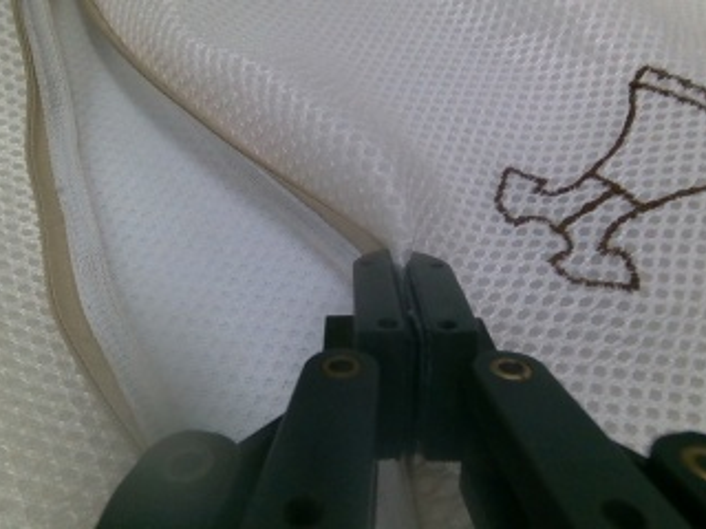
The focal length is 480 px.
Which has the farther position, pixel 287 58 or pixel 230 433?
pixel 287 58

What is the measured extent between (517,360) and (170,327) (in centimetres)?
6.6

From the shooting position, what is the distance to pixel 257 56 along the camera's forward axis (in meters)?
0.144

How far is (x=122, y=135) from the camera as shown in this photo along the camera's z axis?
0.432 ft

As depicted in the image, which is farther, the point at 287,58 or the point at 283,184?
the point at 287,58

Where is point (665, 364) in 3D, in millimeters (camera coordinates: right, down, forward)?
(71, 23, 108)

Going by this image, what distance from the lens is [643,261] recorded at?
0.389ft

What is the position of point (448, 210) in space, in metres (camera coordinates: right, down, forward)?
(0.023, -0.013, 0.115)

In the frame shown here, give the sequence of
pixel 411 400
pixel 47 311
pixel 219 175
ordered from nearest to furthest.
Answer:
pixel 411 400, pixel 47 311, pixel 219 175

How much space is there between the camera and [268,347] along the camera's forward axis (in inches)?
3.74

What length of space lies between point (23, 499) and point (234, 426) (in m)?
0.041

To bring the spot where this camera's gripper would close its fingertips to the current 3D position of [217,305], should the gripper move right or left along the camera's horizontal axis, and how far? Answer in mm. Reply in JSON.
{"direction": "left", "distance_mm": 38}

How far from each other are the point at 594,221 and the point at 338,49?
0.099m

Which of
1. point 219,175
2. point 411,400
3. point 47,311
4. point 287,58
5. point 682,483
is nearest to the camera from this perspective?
point 682,483

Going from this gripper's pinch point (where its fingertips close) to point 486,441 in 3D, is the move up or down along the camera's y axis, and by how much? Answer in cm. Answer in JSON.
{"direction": "down", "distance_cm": 1.7}

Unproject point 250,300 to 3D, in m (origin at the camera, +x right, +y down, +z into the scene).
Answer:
(-0.021, 0.008, 0.099)

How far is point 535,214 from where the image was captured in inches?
4.99

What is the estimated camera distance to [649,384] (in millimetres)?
104

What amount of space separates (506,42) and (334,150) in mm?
92

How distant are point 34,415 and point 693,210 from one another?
15.5 centimetres

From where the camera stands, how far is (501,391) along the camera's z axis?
6.3 cm

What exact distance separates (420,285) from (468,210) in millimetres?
44

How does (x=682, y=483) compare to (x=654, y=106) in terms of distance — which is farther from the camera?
(x=654, y=106)

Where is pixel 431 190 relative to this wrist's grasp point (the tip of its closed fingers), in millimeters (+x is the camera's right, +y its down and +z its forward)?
(9, -24, 4)

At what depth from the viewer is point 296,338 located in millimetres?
96

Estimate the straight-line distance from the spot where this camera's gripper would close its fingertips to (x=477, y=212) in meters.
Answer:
0.034

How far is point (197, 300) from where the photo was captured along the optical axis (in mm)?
99
